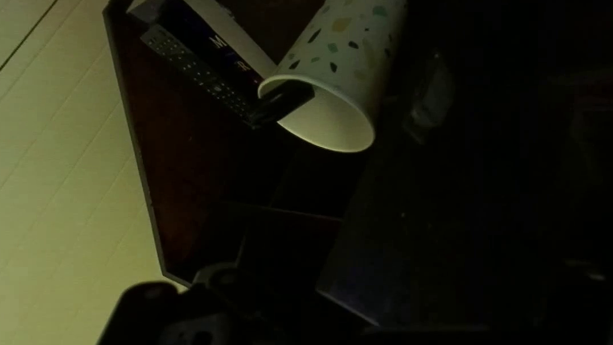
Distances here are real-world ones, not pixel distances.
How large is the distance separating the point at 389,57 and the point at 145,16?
284mm

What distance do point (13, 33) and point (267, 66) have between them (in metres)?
0.631

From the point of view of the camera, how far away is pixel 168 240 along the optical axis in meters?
0.534

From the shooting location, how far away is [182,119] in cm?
54.7

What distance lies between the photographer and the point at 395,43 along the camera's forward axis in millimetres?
304

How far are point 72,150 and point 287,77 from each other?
765 mm

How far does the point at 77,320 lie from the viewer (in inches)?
34.32

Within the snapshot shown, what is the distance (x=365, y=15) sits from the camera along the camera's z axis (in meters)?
0.286

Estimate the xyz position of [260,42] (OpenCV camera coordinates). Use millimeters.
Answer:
(-48, -137, 444)

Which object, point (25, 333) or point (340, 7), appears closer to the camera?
point (340, 7)

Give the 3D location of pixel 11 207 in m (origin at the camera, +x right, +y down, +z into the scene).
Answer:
(-0.563, 0.067, 0.792)

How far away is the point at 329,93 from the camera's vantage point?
31.5 centimetres

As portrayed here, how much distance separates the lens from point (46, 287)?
0.833 metres

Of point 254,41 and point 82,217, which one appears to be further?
point 82,217

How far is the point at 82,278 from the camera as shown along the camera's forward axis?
0.880m

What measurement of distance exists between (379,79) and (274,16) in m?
0.163

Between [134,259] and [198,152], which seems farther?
[134,259]
